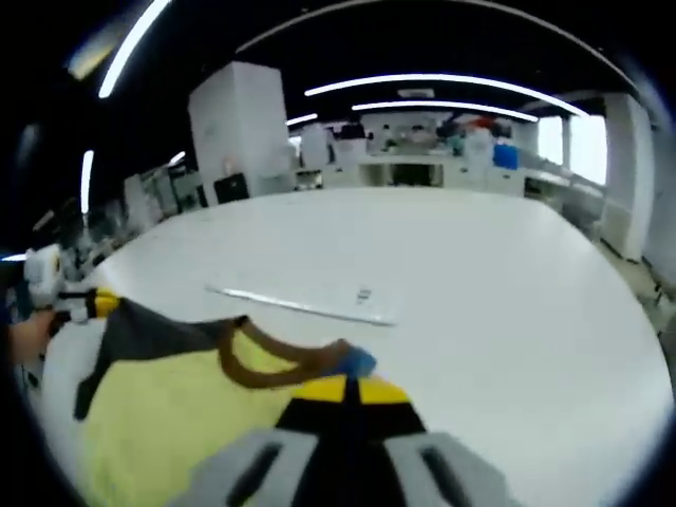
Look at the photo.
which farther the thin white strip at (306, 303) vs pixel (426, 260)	pixel (426, 260)
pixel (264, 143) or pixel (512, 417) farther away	pixel (264, 143)
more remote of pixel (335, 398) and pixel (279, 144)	pixel (279, 144)
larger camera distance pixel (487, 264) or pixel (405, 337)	pixel (487, 264)
